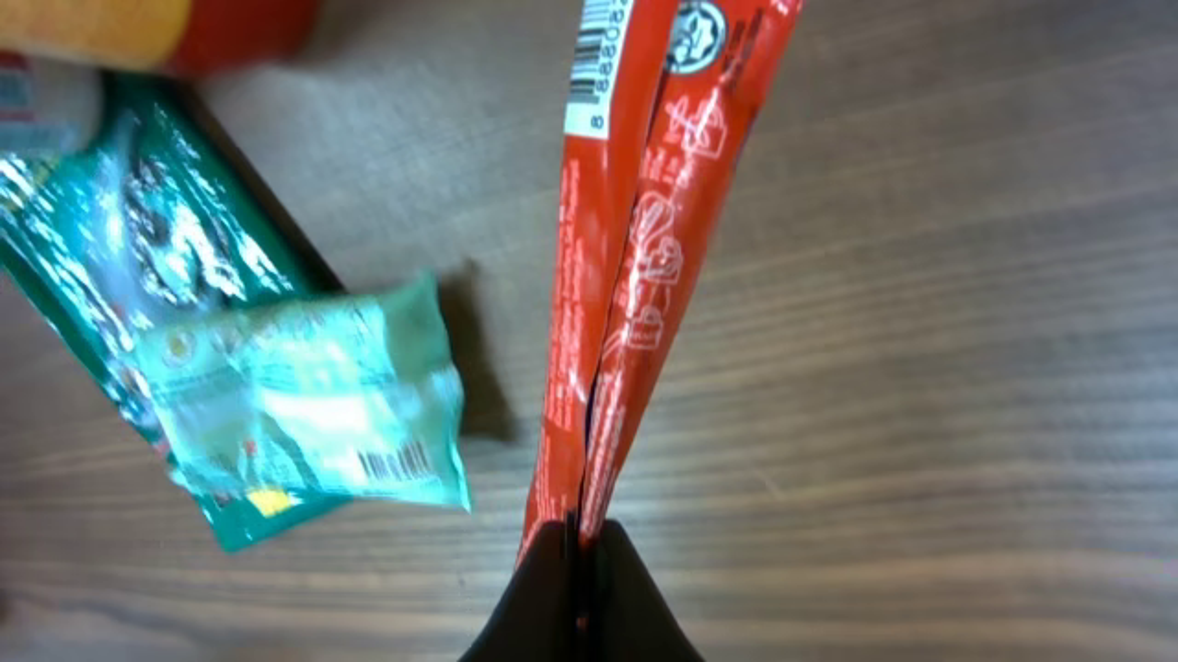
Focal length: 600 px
* **the packet @ x=304, y=388 measured length:** 10.2 centimetres
* **Distance (the bottle @ x=50, y=91, the packet @ x=304, y=388):** 13.1 centimetres
* **the packet @ x=304, y=388 width:** 6.9 centimetres
